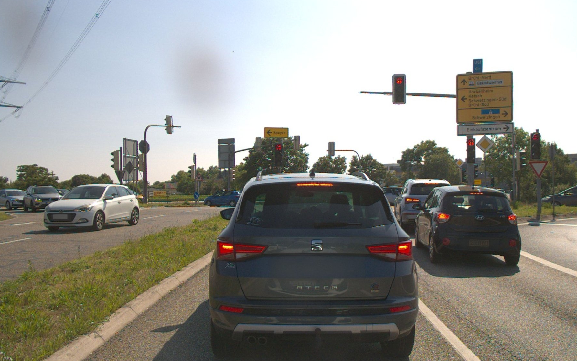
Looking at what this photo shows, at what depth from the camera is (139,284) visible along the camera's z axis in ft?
23.1

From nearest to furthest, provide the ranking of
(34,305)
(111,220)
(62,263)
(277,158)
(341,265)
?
(341,265) < (34,305) < (62,263) < (111,220) < (277,158)

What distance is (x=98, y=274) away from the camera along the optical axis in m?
7.80

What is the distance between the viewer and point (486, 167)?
69108 millimetres

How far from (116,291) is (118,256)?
3.36 meters

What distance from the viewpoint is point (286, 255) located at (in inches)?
159

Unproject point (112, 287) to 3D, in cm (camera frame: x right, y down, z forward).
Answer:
(-221, 127, 657)

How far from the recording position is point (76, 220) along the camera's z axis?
1691 cm

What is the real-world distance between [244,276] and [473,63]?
23161mm

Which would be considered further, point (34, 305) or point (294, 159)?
point (294, 159)

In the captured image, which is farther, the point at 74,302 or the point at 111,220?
the point at 111,220

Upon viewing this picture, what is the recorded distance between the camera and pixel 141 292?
6702 millimetres

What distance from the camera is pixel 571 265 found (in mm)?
9953

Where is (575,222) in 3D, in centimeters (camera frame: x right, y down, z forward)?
(1107, 154, 1997)

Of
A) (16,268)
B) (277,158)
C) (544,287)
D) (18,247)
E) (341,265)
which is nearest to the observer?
(341,265)

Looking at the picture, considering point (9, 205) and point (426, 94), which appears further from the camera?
point (9, 205)

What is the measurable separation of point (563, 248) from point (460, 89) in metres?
13.4

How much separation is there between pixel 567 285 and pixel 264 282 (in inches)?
240

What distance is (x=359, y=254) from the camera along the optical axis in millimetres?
3928

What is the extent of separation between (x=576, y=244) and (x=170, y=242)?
10363 millimetres

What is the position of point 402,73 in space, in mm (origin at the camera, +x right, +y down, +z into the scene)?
(5477, -4882, 24957)

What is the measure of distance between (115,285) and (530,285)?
6.14m

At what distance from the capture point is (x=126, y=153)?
34.4 metres
